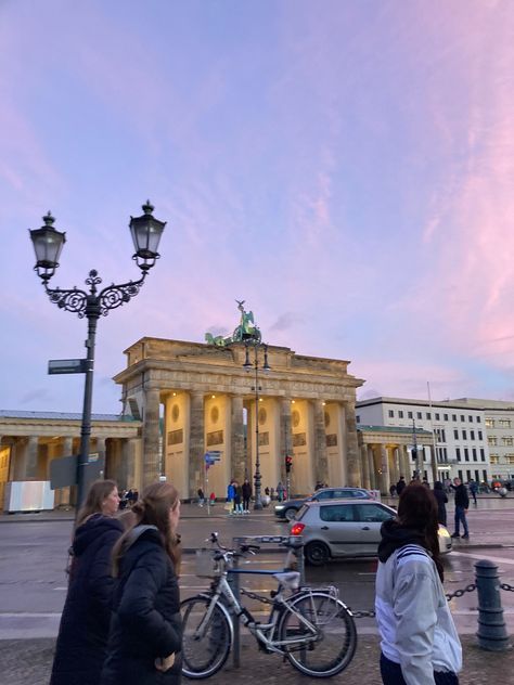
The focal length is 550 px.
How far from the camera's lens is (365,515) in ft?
46.6

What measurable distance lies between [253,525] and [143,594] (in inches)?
950

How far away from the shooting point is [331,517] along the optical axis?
14.1 metres

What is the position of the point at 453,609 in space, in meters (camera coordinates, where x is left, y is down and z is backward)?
(-3.20, 4.35, -8.88)

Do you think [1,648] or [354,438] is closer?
[1,648]

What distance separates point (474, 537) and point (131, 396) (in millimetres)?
44519

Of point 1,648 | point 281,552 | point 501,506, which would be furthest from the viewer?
point 501,506

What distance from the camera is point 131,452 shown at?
5409cm

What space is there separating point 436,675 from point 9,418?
51.5m

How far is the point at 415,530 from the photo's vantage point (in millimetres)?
3205

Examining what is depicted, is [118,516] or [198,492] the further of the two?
[198,492]

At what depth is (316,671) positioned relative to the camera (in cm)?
584

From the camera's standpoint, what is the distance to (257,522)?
2725cm

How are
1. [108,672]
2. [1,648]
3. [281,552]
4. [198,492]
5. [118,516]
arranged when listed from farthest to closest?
[198,492] → [281,552] → [1,648] → [118,516] → [108,672]

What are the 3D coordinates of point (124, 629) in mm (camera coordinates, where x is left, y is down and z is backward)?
(710, 1533, -2920)

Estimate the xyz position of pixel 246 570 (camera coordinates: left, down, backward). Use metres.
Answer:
(0.12, 2.61, -6.26)

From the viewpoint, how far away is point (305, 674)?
586cm

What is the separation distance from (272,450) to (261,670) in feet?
184

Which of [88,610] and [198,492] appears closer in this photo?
[88,610]

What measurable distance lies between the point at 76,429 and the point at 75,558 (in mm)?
50930

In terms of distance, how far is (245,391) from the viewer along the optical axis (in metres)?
58.9

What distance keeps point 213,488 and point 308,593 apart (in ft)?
177

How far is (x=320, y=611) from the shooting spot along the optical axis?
19.7 ft
